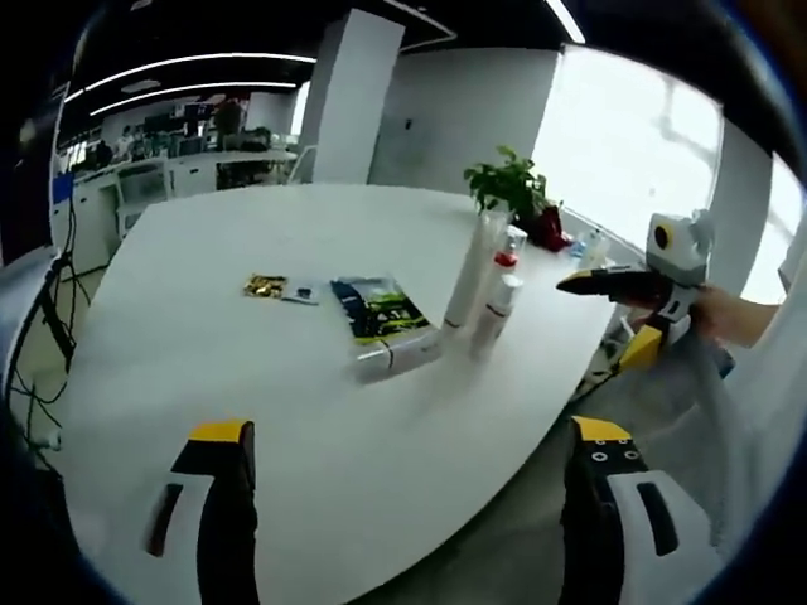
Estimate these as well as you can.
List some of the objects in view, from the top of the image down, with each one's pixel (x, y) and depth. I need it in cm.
- green potted plant: [513, 185], 93.5 cm
- red bag: [544, 231], 102.2 cm
- white bottle: [595, 247], 122.9 cm
- white bottle: [599, 260], 105.5 cm
- gold snack packet: [257, 285], 37.7 cm
- white bottle: [497, 309], 30.8 cm

